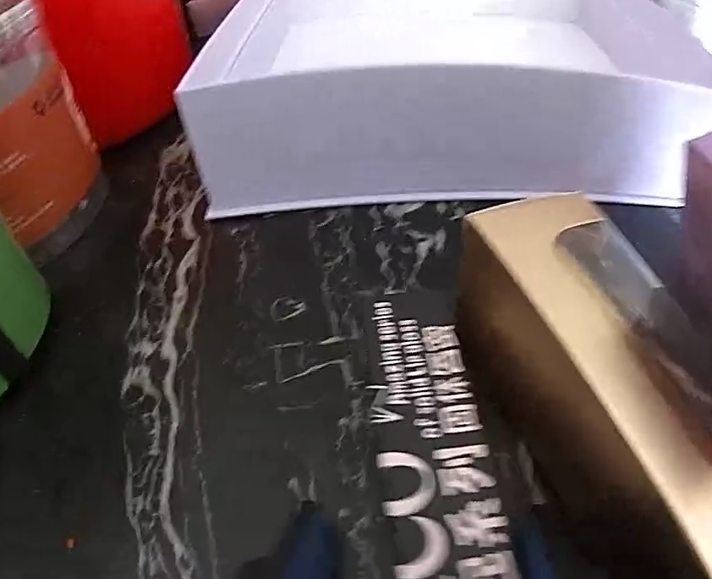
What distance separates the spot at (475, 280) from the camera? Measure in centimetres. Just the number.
13.1
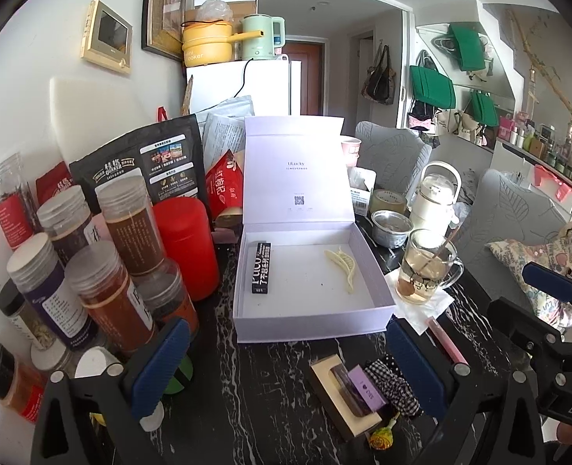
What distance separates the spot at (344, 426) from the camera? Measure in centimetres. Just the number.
18.4
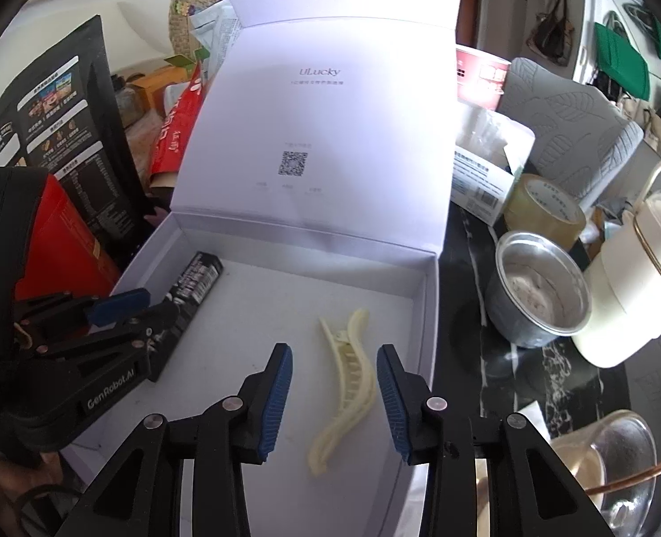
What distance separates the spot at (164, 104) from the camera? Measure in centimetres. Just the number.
30.8
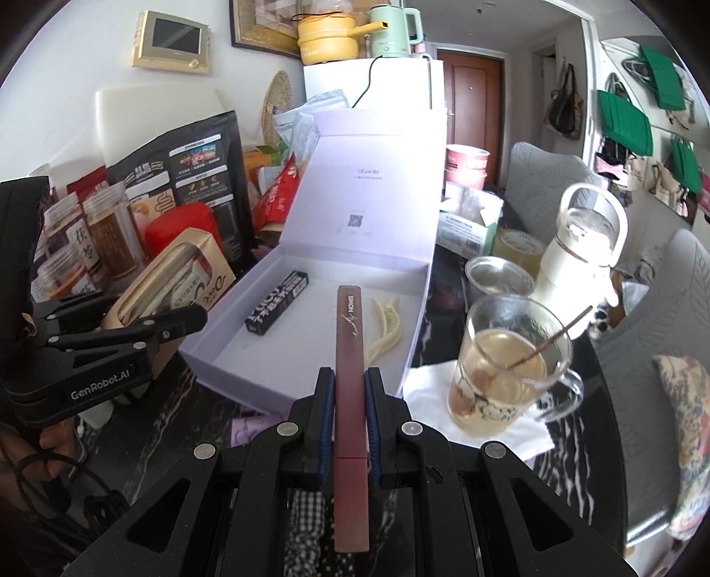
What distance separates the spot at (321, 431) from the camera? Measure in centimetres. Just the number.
7.8
